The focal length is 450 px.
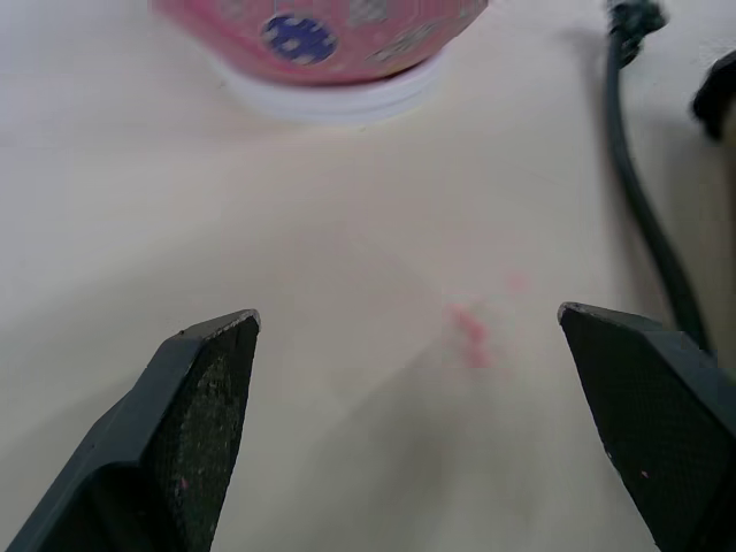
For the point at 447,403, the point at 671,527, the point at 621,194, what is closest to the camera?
the point at 671,527

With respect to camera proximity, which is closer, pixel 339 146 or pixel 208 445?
pixel 208 445

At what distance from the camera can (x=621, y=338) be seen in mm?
79

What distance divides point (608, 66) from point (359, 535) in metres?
0.236

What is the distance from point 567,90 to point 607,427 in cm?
18.6

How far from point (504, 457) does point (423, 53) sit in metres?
0.155

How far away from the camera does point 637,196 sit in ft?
0.571

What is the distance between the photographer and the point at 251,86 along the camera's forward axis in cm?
19.7

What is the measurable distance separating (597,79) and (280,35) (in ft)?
0.524

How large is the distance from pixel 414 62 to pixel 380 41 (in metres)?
0.032

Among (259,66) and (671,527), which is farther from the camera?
(259,66)

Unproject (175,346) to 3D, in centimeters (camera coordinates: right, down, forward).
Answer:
(-3.1, 1.1, 7.3)

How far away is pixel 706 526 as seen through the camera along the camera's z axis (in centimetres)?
6.1

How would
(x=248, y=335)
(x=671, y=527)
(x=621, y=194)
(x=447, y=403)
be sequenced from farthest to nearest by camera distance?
(x=621, y=194)
(x=447, y=403)
(x=248, y=335)
(x=671, y=527)

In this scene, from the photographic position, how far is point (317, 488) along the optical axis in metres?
0.106

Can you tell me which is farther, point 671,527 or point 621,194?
point 621,194

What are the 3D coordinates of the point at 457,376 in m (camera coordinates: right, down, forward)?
(0.024, 0.029, 0.129)

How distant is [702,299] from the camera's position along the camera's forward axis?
14.8cm

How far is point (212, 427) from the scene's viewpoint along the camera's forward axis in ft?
0.238

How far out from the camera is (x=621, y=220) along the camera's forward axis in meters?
0.170

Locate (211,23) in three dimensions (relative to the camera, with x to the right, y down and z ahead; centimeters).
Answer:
(-5.7, -8.9, 15.9)

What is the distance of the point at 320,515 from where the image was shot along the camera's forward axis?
10.1 cm

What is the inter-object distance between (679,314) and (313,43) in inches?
6.02
